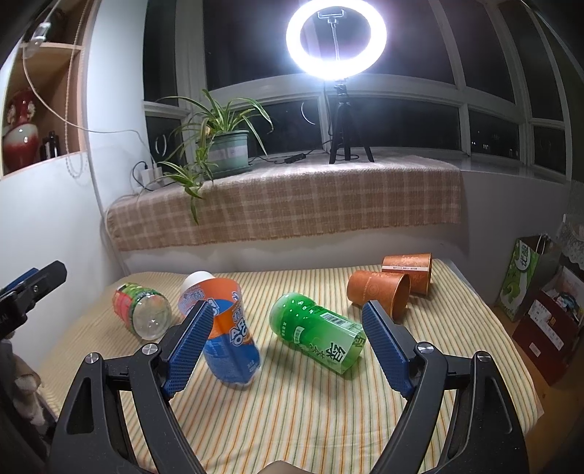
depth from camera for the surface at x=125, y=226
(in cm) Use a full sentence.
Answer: The surface at x=125, y=226 appears at a camera distance of 48.5 cm.
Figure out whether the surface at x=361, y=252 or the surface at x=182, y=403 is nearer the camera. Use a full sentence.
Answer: Out of the surface at x=182, y=403 and the surface at x=361, y=252, closest to the camera is the surface at x=182, y=403.
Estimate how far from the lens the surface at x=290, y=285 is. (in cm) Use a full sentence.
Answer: Judging by eye, the surface at x=290, y=285 is 40.6 cm from the camera.
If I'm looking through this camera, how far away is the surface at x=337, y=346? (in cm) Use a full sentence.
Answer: The surface at x=337, y=346 has a depth from the camera of 20.9 cm.
